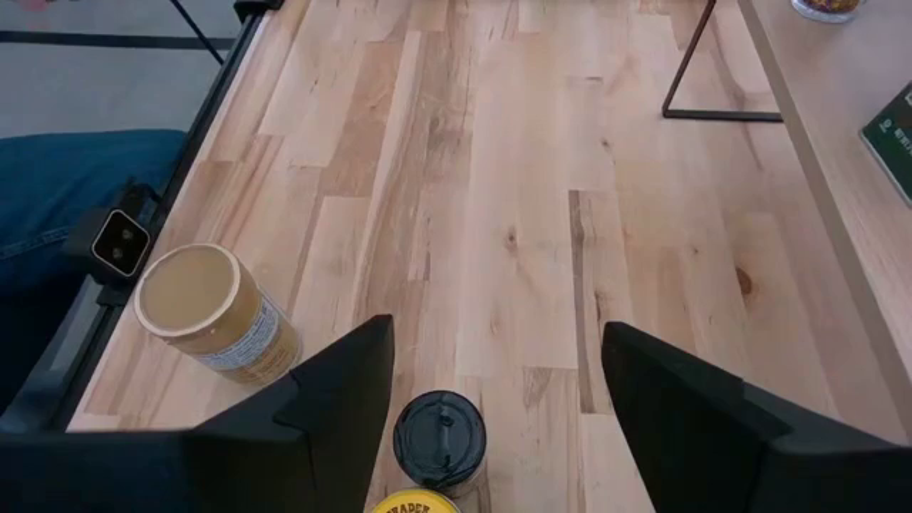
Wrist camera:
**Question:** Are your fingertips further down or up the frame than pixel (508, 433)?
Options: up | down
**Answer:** up

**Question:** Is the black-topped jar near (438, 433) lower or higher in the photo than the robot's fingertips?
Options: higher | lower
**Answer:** lower

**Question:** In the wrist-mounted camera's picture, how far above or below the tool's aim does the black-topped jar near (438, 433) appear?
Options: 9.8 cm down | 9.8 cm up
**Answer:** 9.8 cm down

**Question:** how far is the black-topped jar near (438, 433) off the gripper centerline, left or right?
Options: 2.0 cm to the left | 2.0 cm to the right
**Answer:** 2.0 cm to the left

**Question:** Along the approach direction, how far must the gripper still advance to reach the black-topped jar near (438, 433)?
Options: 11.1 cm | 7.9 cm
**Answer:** 7.9 cm

